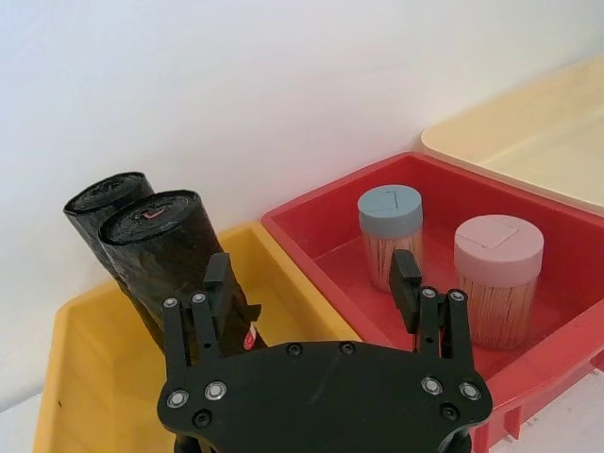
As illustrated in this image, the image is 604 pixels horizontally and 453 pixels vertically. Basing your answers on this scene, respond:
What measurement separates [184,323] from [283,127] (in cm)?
23.8

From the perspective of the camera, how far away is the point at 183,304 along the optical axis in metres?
0.15

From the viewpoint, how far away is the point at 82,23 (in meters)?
0.25

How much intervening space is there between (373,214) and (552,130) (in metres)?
0.37

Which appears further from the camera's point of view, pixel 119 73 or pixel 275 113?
pixel 275 113

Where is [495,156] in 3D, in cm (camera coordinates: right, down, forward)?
(24.9, -9.2, 47.3)

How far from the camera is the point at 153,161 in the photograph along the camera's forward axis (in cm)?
30.3

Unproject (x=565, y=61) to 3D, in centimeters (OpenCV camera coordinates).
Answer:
(35.0, -22.0, 48.7)

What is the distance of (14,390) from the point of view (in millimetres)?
318

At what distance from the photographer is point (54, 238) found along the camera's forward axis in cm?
29.1

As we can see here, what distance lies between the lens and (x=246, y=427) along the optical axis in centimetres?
9.9

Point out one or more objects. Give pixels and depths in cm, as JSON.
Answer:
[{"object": "garbage bag", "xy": [162, 241], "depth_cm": 16.1}]

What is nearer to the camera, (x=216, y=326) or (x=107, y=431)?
(x=216, y=326)

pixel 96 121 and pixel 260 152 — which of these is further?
pixel 260 152

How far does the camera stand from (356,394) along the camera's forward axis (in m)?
0.11

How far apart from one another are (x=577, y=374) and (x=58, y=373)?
33.1cm

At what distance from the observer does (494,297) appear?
0.768ft

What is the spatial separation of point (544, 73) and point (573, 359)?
445mm
